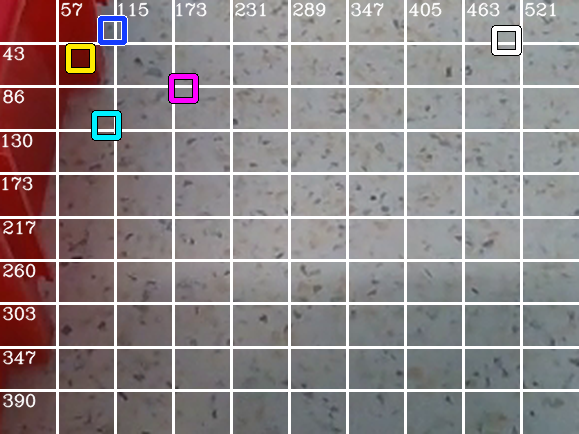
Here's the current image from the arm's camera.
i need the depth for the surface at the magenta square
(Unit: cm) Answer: approx. 24.0 cm
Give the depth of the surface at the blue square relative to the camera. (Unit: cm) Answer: approx. 25.2 cm
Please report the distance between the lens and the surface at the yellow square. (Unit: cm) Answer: approx. 22.4 cm
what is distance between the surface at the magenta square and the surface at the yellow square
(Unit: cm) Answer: approx. 3.3 cm
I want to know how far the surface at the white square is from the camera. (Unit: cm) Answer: approx. 26.2 cm
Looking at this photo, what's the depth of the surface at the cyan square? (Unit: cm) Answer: approx. 23.1 cm
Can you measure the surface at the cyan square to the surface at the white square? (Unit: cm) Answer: approx. 13.6 cm
